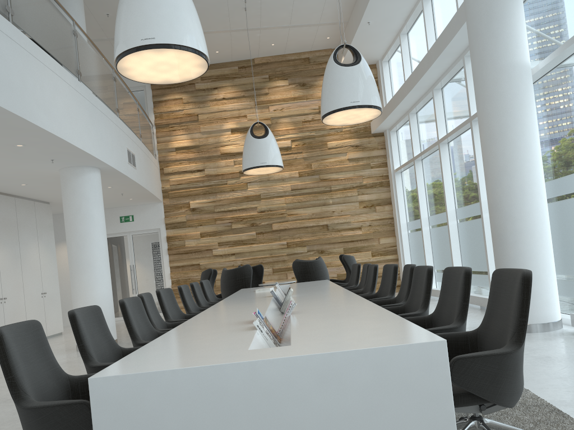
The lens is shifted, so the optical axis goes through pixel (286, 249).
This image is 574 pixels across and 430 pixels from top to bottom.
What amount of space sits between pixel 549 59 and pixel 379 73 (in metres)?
7.74

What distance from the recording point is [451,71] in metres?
8.94

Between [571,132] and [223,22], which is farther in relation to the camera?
[223,22]

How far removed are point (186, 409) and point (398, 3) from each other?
33.8 feet

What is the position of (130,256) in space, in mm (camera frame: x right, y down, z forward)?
(-4286, 186, 13647)

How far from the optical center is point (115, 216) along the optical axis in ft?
44.6

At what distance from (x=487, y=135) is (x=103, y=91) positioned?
21.3 ft

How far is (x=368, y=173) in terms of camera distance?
523 inches

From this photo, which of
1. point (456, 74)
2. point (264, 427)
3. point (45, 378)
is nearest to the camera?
point (264, 427)

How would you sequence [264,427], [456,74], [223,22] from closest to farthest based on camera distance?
1. [264,427]
2. [456,74]
3. [223,22]

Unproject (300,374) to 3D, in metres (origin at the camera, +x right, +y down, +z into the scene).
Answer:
(0.06, 0.52, 2.06)

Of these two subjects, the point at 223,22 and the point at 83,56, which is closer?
the point at 83,56

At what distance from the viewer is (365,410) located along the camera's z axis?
2.06m

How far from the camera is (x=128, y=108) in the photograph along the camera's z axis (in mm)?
10526

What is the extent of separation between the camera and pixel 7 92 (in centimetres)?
544

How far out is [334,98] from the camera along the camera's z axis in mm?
6793

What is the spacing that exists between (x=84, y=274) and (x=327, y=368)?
7.16 meters

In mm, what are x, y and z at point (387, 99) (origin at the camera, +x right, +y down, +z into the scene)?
(2633, -3915, 13007)

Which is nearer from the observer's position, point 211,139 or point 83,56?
point 83,56

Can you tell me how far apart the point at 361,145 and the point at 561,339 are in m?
8.91

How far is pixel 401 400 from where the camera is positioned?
2059 millimetres

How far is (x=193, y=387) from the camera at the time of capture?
2065 millimetres

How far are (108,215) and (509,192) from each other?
1079 centimetres
